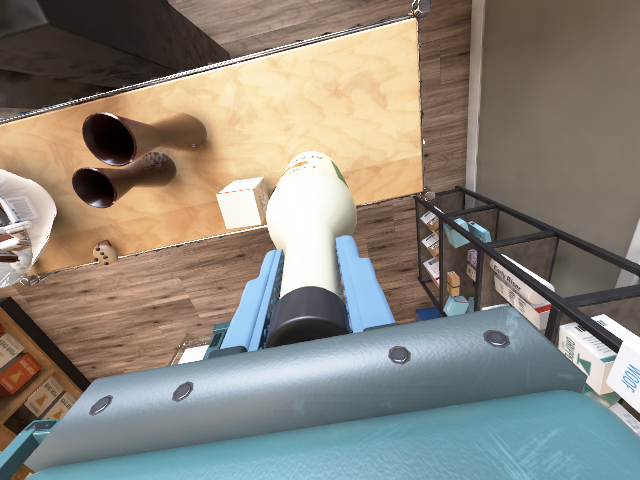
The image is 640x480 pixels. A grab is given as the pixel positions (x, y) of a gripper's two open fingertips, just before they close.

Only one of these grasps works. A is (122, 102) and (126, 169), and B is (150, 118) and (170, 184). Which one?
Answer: A

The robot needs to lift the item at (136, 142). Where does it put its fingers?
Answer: [[117, 101], [143, 170]]

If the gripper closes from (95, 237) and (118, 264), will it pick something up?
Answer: Yes

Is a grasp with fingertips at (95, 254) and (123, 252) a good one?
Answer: Yes

